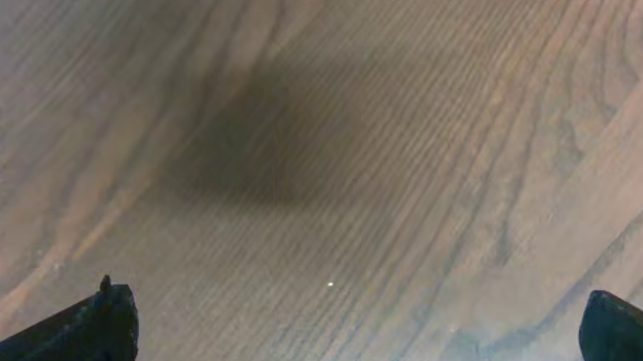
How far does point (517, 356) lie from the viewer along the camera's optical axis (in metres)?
0.23

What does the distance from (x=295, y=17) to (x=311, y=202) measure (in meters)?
0.12

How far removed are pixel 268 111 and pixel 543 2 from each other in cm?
18.9

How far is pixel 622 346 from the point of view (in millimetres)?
78

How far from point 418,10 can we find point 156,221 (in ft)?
0.66

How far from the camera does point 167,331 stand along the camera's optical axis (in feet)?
0.81

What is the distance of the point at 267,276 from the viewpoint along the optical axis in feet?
0.82

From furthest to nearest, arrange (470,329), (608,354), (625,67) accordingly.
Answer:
(625,67) > (470,329) > (608,354)

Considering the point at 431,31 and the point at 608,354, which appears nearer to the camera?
the point at 608,354

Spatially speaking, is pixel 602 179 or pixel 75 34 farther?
pixel 75 34

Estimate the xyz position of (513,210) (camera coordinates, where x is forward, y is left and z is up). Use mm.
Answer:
(248, -109, -17)

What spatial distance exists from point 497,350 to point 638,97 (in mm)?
174

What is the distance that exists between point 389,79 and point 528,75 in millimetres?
86

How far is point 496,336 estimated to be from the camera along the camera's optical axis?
0.23 metres

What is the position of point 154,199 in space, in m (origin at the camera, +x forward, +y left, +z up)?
(0.262, 0.093, -0.010)

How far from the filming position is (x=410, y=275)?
0.24 m

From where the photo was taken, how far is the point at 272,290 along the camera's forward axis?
0.25m

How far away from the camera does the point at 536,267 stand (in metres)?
0.24

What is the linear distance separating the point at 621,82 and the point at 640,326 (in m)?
0.24

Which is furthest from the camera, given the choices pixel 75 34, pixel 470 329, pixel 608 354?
pixel 75 34

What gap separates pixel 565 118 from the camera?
10.12 inches

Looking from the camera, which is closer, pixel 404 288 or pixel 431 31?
pixel 404 288

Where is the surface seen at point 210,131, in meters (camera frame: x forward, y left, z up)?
(0.268, 0.064, 0.029)
